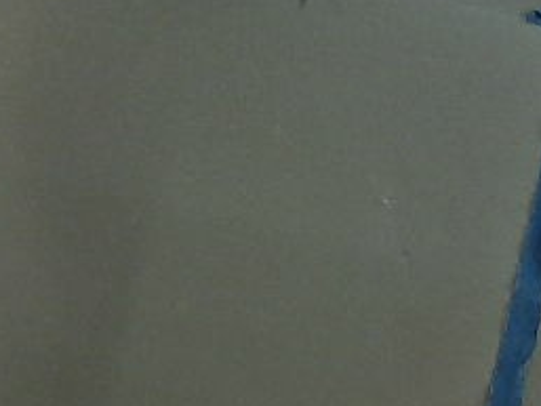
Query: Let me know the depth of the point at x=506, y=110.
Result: From the viewpoint of this photo, the point at x=506, y=110 is 0.273 m away.
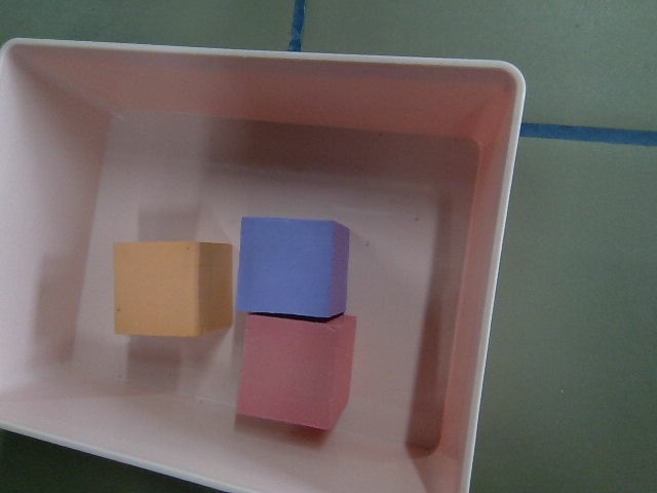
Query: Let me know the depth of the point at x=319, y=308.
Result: From the viewpoint of this photo, the point at x=319, y=308 is 0.290 m away.
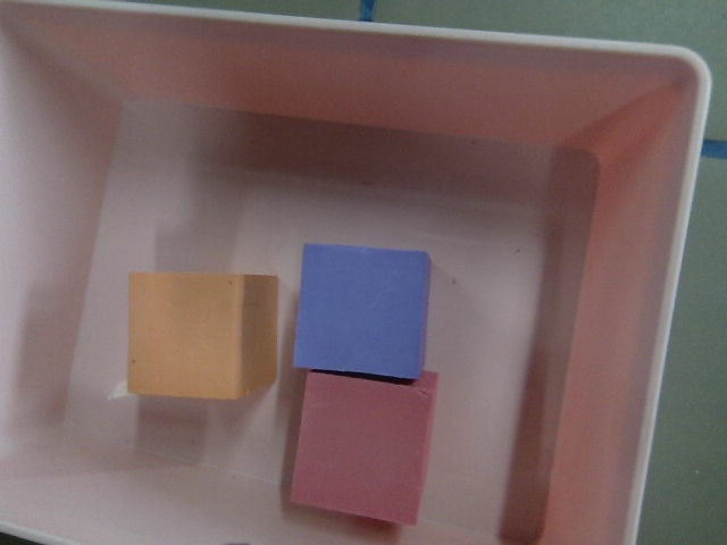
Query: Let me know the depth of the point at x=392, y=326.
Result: From the viewpoint of this photo, the point at x=392, y=326 is 0.246 m away.
